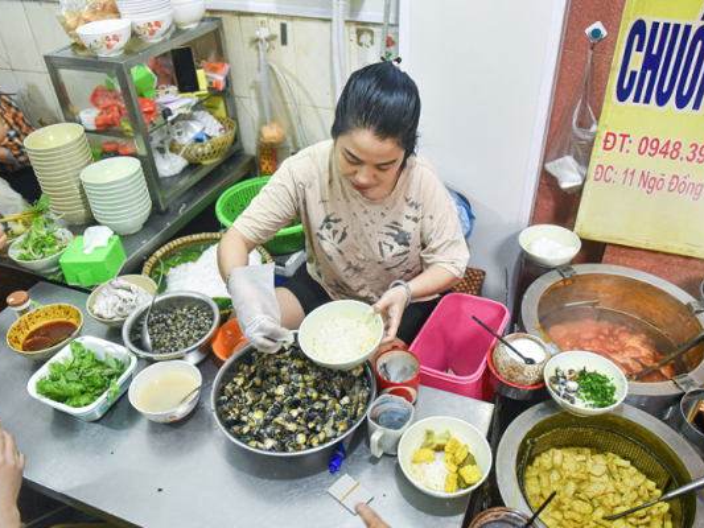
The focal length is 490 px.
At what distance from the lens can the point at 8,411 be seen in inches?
72.7

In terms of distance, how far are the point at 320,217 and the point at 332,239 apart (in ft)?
0.38

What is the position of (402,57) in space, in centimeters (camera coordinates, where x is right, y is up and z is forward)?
(27, 112, 264)

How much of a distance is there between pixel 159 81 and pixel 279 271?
1533 millimetres

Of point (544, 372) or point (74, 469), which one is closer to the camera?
point (74, 469)

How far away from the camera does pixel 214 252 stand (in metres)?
2.98

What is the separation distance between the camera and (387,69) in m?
1.70

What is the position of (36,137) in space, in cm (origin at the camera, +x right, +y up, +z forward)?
(-183, 73, 290)

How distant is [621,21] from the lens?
2.24 m

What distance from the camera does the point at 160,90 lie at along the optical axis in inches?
126

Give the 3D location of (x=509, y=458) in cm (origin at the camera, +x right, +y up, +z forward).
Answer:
(58, -71, 177)

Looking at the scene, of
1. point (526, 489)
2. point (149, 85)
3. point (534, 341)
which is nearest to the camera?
point (526, 489)

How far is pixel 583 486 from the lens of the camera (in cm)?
194

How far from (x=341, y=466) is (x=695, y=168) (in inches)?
90.0

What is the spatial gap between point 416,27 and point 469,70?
355 millimetres

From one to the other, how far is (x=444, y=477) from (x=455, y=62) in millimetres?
2021

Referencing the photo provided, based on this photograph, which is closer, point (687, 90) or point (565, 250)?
point (687, 90)

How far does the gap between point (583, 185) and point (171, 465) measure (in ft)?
8.04

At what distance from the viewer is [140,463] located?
5.43 ft

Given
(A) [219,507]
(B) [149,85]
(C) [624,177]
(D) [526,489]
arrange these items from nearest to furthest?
(A) [219,507]
(D) [526,489]
(C) [624,177]
(B) [149,85]

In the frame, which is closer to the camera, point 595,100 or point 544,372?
point 544,372

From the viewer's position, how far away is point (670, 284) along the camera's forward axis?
248 centimetres

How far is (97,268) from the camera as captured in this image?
8.58 feet
